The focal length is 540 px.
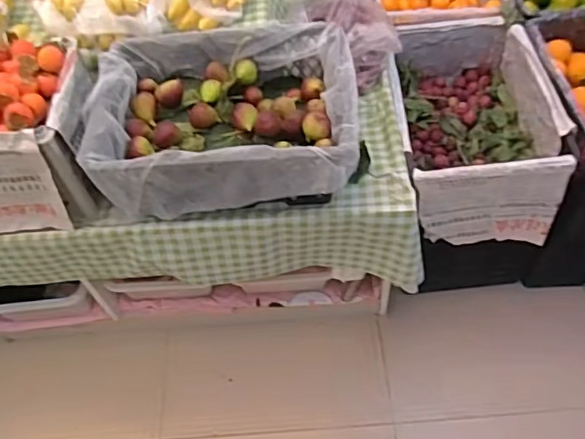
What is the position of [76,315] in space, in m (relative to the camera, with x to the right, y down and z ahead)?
(-0.592, 0.263, 1.485)

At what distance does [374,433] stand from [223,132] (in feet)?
2.786

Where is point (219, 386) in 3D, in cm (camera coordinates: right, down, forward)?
(-19.9, 45.0, 146.7)

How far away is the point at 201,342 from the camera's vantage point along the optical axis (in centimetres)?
149.5

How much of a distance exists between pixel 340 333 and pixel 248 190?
0.654 metres

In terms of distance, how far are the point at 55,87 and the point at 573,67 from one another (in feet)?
3.973

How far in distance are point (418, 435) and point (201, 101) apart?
38.15 inches

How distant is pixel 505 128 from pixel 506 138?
0.035 metres

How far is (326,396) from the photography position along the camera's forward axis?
145.8 centimetres

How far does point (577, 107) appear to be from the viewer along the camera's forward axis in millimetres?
1224

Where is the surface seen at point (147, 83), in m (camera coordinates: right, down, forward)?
(-0.311, -0.290, 1.161)

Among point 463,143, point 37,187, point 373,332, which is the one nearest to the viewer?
point 37,187

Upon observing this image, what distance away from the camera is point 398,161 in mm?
1143

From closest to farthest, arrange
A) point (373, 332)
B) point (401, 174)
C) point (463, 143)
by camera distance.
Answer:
point (401, 174)
point (463, 143)
point (373, 332)

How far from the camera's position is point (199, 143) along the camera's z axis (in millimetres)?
1097

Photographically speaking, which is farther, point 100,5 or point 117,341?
point 117,341

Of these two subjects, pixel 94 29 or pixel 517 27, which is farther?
pixel 517 27

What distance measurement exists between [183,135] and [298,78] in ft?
0.992

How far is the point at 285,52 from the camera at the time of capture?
118.4 centimetres

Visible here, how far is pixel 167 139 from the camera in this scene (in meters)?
1.101

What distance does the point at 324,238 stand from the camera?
1.159 m

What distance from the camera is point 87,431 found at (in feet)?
4.711

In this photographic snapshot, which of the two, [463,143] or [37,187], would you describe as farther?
[463,143]
